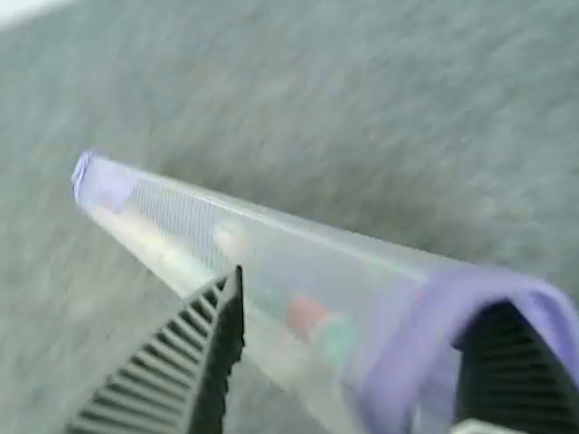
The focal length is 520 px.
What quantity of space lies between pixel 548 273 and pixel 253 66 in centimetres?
23.5

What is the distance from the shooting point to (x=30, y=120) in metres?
0.372

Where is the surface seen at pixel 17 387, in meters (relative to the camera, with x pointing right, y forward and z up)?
(-0.152, 0.297, -0.095)

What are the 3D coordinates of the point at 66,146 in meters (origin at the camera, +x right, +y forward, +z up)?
(-0.154, 0.360, 0.049)

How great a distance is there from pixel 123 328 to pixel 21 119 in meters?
0.178

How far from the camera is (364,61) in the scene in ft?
1.206

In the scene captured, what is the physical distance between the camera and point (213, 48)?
38.5cm

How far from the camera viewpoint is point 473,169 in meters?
0.327

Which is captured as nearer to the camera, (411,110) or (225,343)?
(225,343)

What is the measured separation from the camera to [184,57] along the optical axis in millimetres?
384

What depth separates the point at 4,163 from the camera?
1.178 feet

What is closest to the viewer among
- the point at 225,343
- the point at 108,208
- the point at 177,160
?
the point at 225,343

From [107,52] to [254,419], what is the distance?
283 mm

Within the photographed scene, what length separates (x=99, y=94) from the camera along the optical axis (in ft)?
1.234

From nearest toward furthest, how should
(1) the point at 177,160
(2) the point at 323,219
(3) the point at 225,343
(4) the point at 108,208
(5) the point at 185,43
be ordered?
(3) the point at 225,343
(4) the point at 108,208
(2) the point at 323,219
(1) the point at 177,160
(5) the point at 185,43

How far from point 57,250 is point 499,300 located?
29.2cm

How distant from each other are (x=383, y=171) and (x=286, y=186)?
0.063m

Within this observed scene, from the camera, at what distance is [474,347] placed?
0.095 metres

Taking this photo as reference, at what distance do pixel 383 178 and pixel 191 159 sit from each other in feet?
0.418

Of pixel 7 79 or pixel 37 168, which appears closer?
pixel 37 168

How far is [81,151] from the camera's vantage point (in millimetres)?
357

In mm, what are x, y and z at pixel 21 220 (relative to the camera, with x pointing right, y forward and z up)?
(-174, 340, -2)

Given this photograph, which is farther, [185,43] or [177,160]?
[185,43]
